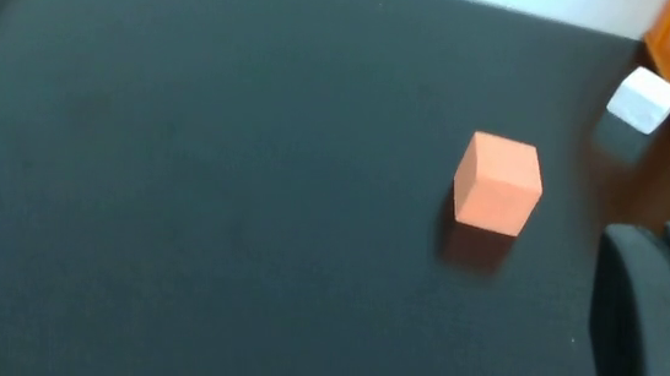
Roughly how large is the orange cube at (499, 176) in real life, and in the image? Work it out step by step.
Actual size ≈ 5.2 cm
Endpoints: (485, 229), (510, 139)
Size in the image = sqrt((510 - 485)^2 + (229 - 139)^2) = 93 px
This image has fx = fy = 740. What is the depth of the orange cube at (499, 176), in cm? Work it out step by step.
Distance = focal length * actual size / size in the image = 740 * 5.2 / 93 = 41.4 cm
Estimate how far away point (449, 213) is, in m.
0.413
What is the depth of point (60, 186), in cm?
35.7
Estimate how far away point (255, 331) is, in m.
0.321
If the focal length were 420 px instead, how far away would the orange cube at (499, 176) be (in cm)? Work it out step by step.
Distance = focal length * actual size / size in the image = 420 * 5.2 / 93 = 23.5 cm
